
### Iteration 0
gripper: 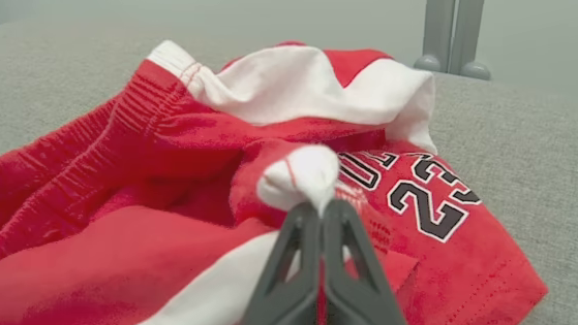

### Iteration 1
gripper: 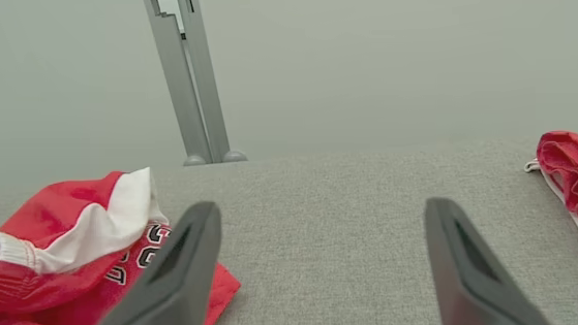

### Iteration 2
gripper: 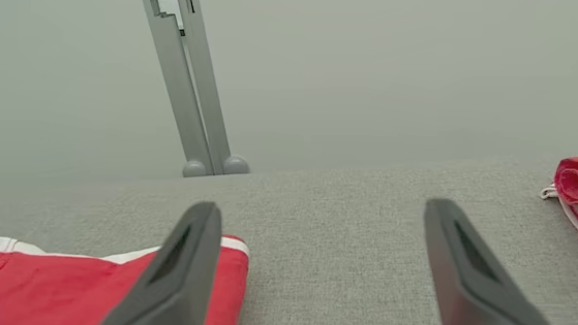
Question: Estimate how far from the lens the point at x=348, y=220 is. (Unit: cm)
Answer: 37.4 centimeters

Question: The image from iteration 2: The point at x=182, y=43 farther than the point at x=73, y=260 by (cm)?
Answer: 46.0 centimeters

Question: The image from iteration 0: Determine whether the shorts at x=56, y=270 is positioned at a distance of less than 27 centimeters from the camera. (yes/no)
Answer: yes

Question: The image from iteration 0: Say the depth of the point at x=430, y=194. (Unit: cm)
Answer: 20.5 centimeters

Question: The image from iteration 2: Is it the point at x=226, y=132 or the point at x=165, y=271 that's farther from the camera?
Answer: the point at x=226, y=132

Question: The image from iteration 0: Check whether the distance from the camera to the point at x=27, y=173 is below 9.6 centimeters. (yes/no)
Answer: no

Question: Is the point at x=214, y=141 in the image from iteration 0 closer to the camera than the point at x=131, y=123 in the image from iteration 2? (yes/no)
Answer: yes

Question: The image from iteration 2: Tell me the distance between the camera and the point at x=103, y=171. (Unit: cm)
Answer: 85.1 centimeters

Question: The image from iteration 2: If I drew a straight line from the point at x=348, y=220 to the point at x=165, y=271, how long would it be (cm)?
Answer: 29.0 centimeters

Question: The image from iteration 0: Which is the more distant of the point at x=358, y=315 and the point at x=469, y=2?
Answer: the point at x=469, y=2

